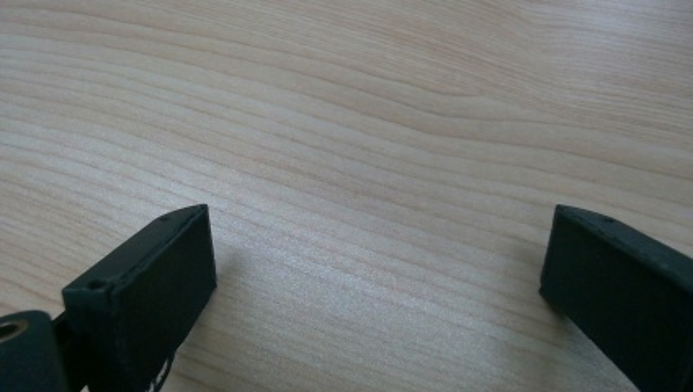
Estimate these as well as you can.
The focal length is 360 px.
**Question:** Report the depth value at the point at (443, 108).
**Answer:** approximately 0.125 metres

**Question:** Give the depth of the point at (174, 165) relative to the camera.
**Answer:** approximately 0.115 metres

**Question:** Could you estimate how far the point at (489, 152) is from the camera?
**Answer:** approximately 0.117 metres

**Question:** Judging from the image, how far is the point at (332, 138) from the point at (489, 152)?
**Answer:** approximately 0.052 metres

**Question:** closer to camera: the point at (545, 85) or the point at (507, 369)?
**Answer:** the point at (507, 369)

